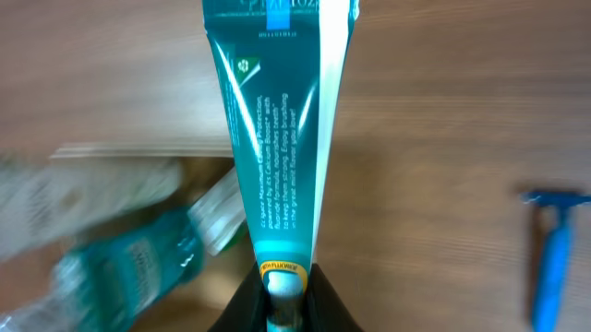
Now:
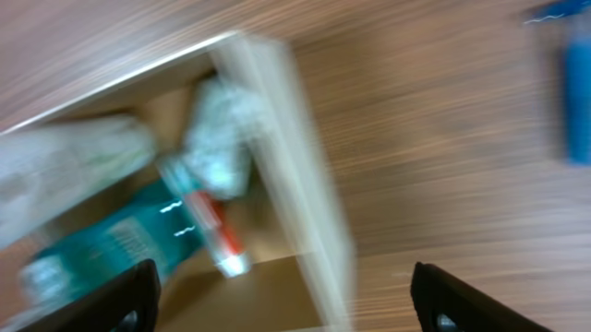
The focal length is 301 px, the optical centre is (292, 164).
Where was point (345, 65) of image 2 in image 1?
[360, 175]
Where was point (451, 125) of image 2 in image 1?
[435, 256]
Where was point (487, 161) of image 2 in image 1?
[459, 298]
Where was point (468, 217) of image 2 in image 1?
out of view
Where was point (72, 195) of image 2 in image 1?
[111, 215]
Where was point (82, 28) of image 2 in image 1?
[167, 74]
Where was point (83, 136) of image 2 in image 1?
[136, 171]
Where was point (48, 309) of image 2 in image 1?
[63, 300]
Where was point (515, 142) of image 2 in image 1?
[489, 291]
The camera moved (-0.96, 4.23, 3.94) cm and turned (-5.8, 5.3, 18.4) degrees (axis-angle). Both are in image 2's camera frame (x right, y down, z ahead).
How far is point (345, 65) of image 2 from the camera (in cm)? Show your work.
Match in image 1: (360, 175)
Lens distortion: small
Without the rotation = (360, 175) rotated by (5.8, -5.3, -18.4) degrees = (327, 128)
Disparity in y = 128 - 65 = 63 px
Pixels from centre = 128 - 164 = -36 px
Depth = (focal length * move down - pixels from centre * move ahead) / disparity = (301 * 4.23 - (-36) * 3.94) / 63 = (1273.23 - (-141.84)) / 63 = 1415.07 / 63 = 22.5 cm
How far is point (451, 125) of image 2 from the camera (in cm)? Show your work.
Match in image 1: (435, 256)
Lens distortion: small
Without the rotation = (435, 256) rotated by (5.8, -5.3, -18.4) degrees = (416, 179)
Disparity in y = 179 - 125 = 54 px
Pixels from centre = 179 - 164 = 15 px
Depth = (focal length * move down - pixels from centre * move ahead) / disparity = (301 * 4.23 - 15 * 3.94) / 54 = (1273.23 - 59.1) / 54 = 1214.13 / 54 = 22.5 cm
